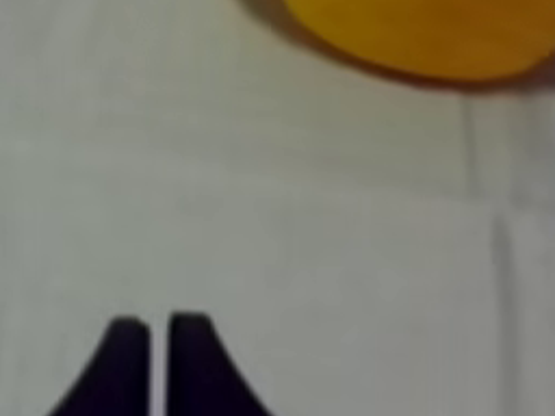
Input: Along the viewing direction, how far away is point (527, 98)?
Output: 14.2 in.
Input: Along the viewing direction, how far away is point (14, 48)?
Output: 13.0 in.
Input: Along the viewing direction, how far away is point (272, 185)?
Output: 12.4 in.
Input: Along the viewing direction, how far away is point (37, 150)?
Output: 12.1 in.
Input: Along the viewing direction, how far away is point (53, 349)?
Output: 10.6 in.
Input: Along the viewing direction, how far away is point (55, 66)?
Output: 12.9 in.
